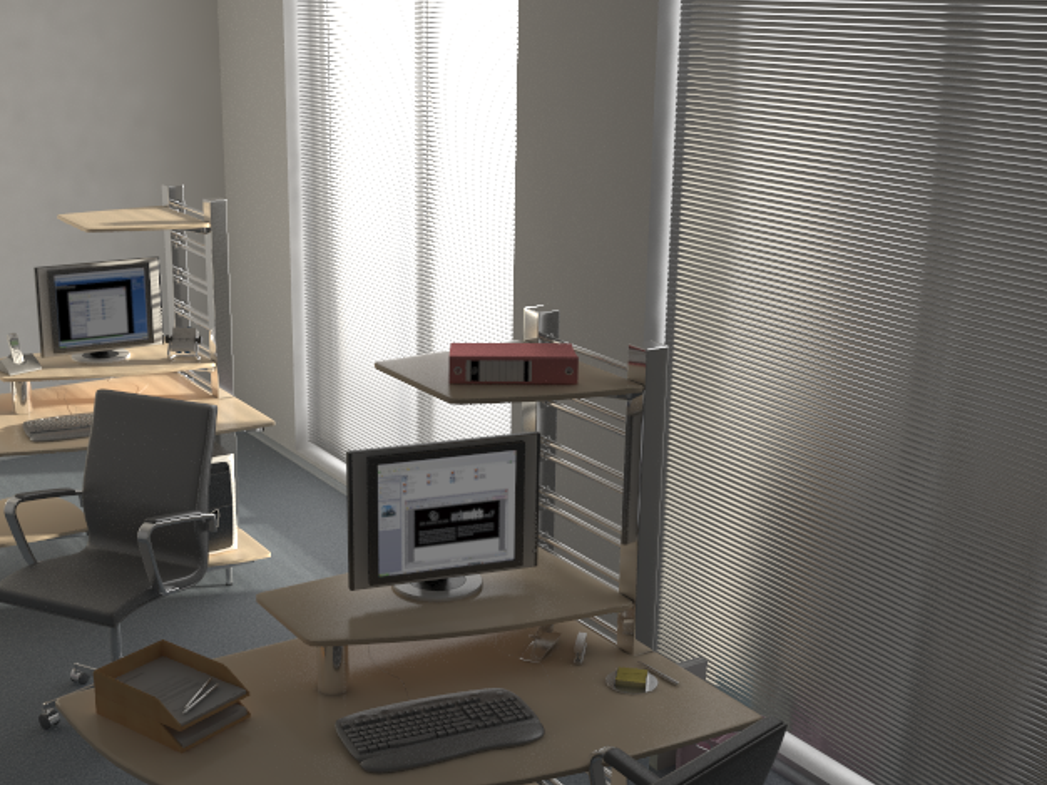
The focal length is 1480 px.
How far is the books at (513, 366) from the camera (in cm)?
381.2
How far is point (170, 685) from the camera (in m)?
3.57
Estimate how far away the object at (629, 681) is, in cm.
376.3
